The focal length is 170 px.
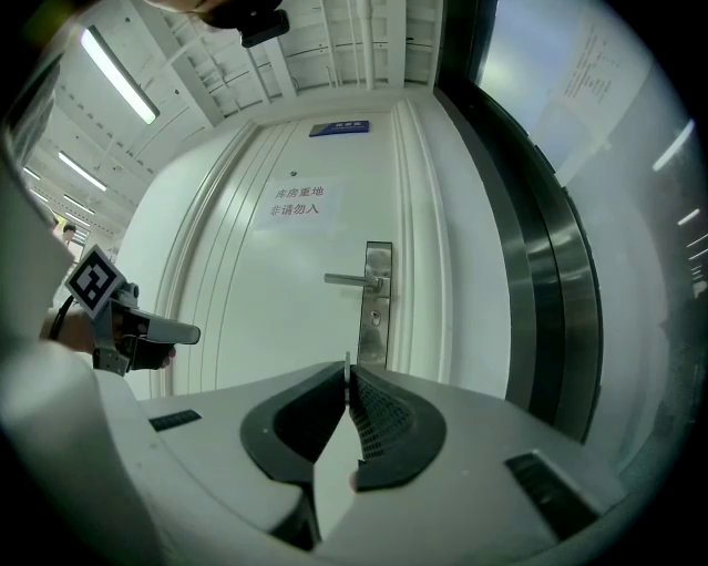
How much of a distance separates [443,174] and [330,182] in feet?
1.297

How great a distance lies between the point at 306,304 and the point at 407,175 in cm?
50.7

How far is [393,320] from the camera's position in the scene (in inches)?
15.39

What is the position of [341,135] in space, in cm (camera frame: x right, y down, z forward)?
(-5.6, -68.8, 62.9)

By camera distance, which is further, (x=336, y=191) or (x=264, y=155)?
(x=264, y=155)

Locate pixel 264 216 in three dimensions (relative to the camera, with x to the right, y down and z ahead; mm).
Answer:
(-322, -239, 534)

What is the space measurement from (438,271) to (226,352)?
637 mm

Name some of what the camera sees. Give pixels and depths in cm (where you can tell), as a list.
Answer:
- door lock (377,316): 40.1 cm
- key (347,361)

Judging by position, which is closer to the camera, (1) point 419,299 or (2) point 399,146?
(1) point 419,299

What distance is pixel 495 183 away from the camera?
0.394 meters

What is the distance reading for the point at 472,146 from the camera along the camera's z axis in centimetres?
47.8

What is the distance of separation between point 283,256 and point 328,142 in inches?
22.99

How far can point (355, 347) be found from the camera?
392 millimetres

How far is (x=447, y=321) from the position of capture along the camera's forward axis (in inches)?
13.15

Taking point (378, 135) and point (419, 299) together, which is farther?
point (378, 135)

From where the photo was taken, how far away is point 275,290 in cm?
45.4

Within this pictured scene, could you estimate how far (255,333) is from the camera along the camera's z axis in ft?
1.397

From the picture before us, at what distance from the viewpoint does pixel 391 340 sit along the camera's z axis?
1.246 ft
